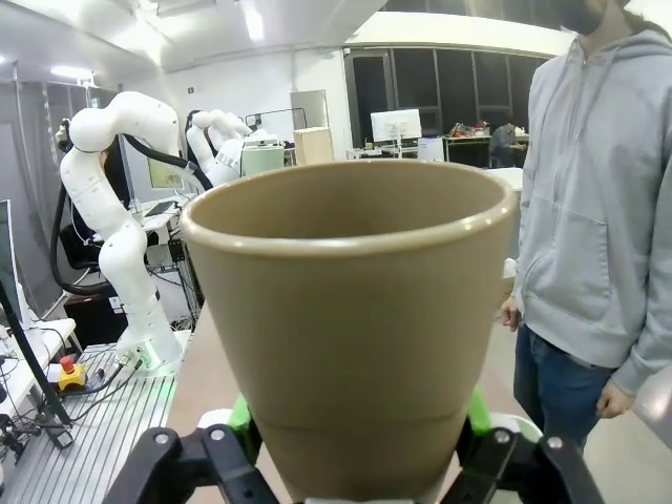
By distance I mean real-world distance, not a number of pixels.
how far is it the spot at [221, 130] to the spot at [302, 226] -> 249.1 centimetres.
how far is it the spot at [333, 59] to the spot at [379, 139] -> 187.3 centimetres.
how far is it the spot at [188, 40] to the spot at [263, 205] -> 513.0 centimetres.
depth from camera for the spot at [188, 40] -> 396.6 centimetres.
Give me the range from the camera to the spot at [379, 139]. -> 500.4 centimetres.
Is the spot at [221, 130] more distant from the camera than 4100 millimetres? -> No.
